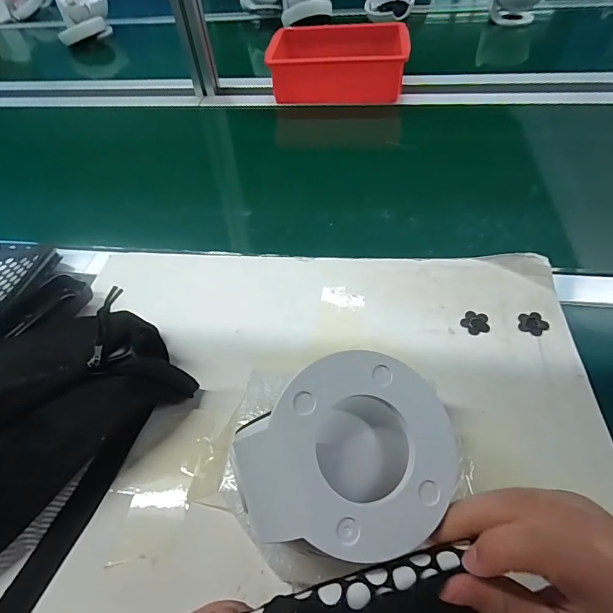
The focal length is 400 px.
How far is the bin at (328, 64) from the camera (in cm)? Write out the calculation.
Opposite edges: (264, 57), (409, 57)
Real size ≈ 26.6 cm
Size in the image = 409 - 264 = 145 px
Distance = focal length · real size / size in the image = 400 · 26.6 / 145 = 73.4 cm
